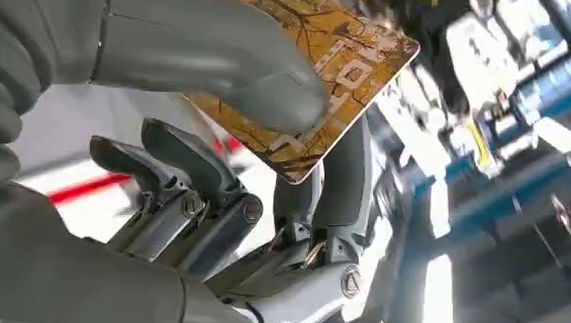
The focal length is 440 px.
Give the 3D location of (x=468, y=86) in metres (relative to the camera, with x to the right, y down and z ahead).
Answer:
(0.786, -0.323, 1.830)

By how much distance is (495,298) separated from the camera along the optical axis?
124.58 inches

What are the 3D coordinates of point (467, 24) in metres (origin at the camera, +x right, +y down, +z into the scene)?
(0.780, -0.586, 1.838)

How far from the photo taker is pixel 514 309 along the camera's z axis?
9.612 ft

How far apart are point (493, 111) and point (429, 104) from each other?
1.080 feet

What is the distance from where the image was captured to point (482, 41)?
1821 millimetres

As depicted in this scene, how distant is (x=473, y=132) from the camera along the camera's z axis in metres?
1.96

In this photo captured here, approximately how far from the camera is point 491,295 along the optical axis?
3.23 m

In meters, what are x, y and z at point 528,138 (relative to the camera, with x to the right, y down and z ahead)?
(1.081, -0.103, 1.865)

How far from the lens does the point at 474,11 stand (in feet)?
6.14

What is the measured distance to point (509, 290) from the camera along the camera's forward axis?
3.13 m

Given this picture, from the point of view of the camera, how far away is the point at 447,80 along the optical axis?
1908mm

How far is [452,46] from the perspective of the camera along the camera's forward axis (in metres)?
1.82
